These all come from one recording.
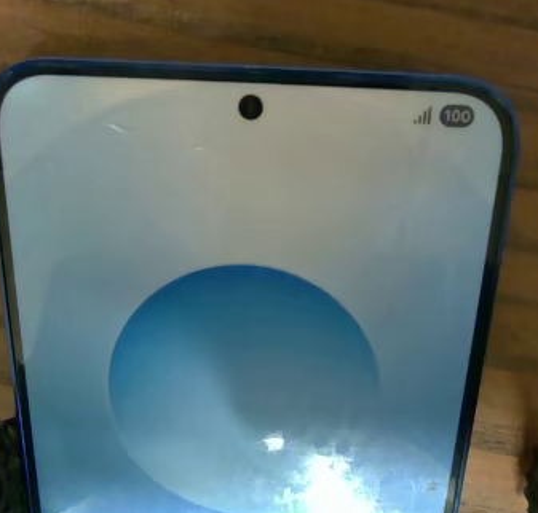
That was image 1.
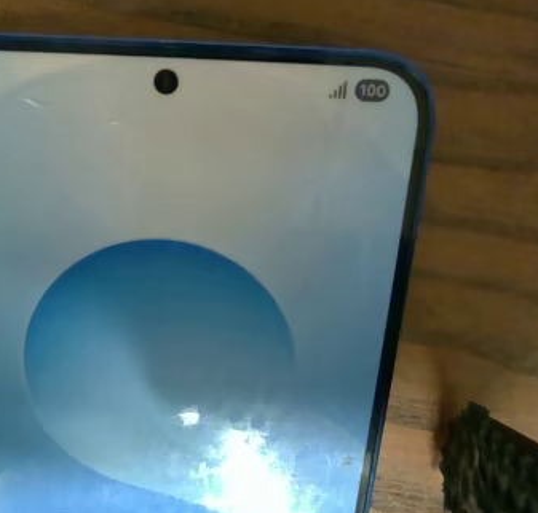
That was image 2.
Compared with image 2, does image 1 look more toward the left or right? left
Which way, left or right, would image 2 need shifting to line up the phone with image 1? right
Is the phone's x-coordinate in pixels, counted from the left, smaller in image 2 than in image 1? yes
